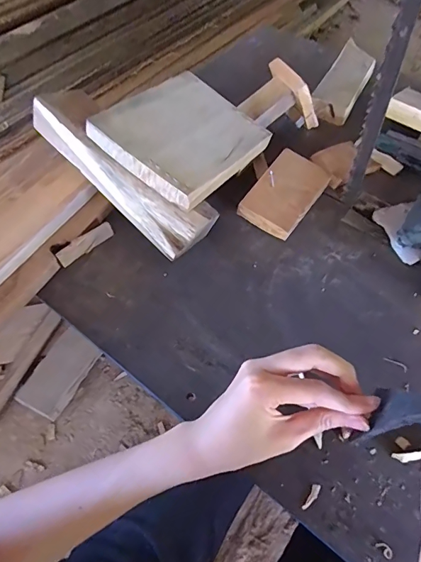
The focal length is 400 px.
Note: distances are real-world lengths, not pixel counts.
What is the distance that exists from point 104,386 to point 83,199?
2.548 feet

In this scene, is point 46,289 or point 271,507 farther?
point 271,507

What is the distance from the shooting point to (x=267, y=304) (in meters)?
0.415

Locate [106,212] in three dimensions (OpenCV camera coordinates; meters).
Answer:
(-0.123, -0.081, 0.475)

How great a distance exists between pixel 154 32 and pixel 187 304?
142.9 centimetres

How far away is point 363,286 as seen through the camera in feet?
1.389

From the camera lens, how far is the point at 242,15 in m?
1.667

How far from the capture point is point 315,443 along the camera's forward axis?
1.118 feet

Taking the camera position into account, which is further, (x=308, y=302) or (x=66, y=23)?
(x=66, y=23)

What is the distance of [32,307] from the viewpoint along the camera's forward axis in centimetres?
119.6

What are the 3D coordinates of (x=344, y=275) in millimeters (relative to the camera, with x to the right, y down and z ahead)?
(144, -6, 434)

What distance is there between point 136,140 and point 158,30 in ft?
4.314

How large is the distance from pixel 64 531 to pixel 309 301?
0.302 metres

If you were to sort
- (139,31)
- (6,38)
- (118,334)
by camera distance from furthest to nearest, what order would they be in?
(139,31), (6,38), (118,334)

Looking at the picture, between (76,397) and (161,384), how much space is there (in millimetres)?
839

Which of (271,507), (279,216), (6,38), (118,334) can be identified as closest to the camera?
(118,334)

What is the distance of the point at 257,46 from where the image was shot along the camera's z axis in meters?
0.706

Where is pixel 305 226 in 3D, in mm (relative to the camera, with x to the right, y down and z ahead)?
(112, -65, 474)

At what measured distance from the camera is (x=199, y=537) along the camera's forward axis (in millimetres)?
471

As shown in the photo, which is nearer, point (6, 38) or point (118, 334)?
point (118, 334)

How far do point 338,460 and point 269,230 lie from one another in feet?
0.806

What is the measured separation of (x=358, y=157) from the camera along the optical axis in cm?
43.3

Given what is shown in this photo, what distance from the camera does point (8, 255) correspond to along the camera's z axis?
1.369 feet
